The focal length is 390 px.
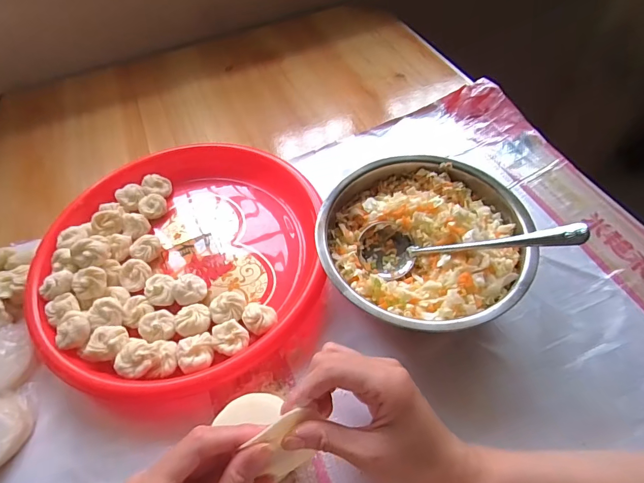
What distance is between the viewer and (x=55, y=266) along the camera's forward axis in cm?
39.2

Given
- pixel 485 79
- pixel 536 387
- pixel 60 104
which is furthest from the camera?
pixel 60 104

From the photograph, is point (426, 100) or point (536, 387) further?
point (426, 100)

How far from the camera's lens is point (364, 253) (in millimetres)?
362

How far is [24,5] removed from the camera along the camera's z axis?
0.592m

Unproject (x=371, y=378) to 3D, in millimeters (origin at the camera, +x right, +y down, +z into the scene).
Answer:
(31, 87, 246)

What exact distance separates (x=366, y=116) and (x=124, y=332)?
0.416 metres

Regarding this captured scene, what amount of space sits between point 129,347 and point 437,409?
273 millimetres

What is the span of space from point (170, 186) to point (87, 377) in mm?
240

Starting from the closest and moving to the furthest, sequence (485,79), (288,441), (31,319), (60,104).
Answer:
(288,441) → (31,319) → (485,79) → (60,104)

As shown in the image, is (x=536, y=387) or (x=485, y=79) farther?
(x=485, y=79)

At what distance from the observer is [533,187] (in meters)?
0.465

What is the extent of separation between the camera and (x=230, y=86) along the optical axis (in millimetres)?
629

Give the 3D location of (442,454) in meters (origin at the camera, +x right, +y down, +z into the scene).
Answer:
(0.075, 0.133, 0.244)

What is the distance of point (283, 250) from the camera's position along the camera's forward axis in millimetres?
427

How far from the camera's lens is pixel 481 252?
0.333m

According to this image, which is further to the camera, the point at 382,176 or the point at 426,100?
the point at 426,100

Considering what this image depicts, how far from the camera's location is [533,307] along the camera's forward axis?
1.196 feet

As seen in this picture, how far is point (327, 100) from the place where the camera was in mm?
599

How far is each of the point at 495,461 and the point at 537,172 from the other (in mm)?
350

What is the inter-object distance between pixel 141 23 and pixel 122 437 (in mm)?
671

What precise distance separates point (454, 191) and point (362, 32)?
1.473 ft

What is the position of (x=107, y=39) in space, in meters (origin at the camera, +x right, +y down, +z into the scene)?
(-0.371, -0.350, 0.673)
